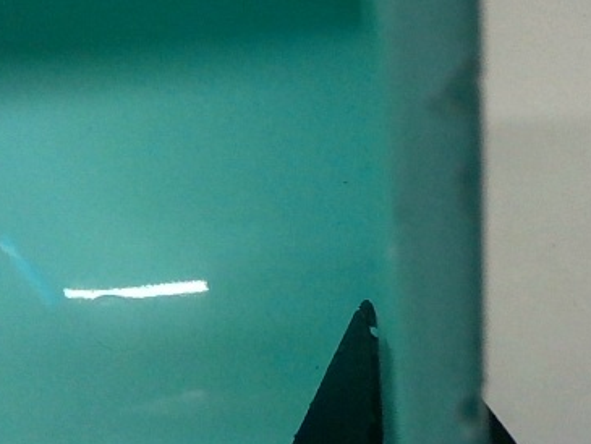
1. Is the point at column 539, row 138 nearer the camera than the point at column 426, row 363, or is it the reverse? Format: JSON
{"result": "point at column 426, row 363"}
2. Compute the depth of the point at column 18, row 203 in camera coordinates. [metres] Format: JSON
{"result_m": 0.16}
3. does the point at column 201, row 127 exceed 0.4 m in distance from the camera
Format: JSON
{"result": false}
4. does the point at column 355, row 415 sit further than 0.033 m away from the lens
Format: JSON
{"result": true}
